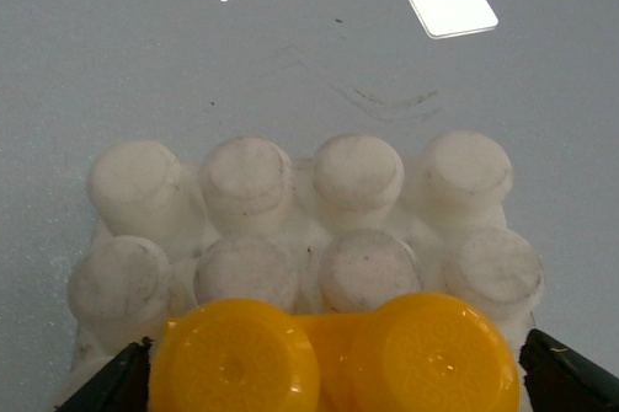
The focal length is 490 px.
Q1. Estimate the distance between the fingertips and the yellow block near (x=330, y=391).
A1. 1.6 cm

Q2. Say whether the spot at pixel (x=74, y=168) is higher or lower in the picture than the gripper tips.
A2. higher

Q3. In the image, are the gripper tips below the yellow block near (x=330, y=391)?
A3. no

